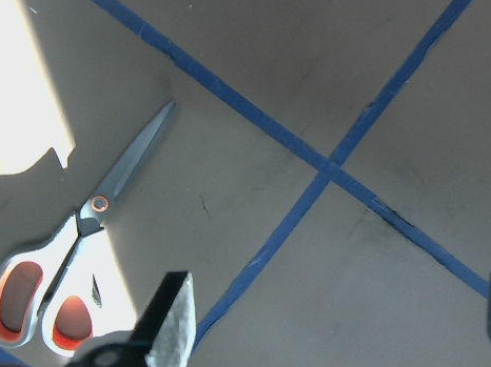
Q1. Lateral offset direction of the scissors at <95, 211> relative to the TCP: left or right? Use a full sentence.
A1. To grasp the scissors at <95, 211>, the jaws have to slide left.

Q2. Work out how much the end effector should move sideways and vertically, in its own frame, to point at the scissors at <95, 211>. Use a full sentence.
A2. Aligning the claw with the scissors at <95, 211> in the gripper's frame takes 14.9 centimetres left and 2.8 centimetres down.

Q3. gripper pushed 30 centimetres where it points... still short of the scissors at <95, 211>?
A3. no

